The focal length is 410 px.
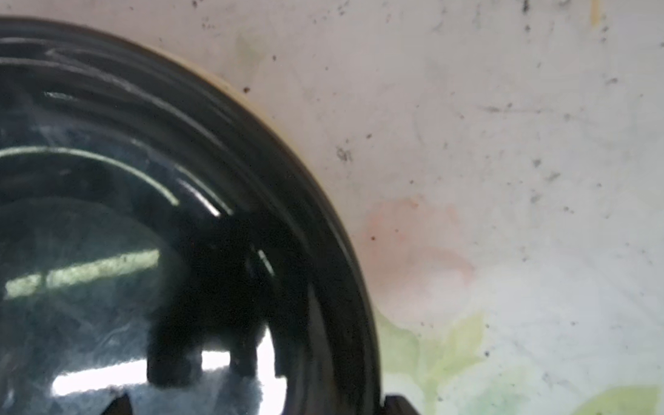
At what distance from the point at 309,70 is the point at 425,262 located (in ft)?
0.21

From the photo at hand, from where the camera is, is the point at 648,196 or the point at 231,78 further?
the point at 648,196

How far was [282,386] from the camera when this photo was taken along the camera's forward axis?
117 mm

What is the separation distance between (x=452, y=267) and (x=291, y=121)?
65 millimetres

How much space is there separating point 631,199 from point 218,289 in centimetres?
12.3

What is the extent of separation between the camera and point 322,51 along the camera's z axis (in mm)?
115

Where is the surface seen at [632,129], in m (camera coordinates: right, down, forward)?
(0.083, -0.021, 0.133)

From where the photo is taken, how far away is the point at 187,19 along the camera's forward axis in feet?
0.35

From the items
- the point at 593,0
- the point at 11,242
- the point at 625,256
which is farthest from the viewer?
the point at 625,256

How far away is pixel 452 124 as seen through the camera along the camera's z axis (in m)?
0.12

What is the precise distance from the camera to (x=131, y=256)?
4.18 inches

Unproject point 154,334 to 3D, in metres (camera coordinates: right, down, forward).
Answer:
(-0.051, 0.034, 0.111)

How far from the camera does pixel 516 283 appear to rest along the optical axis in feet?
0.46

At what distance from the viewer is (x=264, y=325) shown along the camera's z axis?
11.4cm

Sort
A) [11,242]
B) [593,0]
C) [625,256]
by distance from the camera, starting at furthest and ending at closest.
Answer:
[625,256] → [593,0] → [11,242]

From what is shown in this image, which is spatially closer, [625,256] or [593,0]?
[593,0]

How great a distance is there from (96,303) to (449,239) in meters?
0.11

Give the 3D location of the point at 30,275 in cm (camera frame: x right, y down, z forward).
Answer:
(-8.5, 1.8, 10.3)

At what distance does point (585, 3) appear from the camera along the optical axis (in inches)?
4.81

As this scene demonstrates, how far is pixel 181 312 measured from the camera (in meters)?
0.11

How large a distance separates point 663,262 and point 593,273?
0.02 meters

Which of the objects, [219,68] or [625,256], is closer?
[219,68]

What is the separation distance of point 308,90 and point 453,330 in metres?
0.09
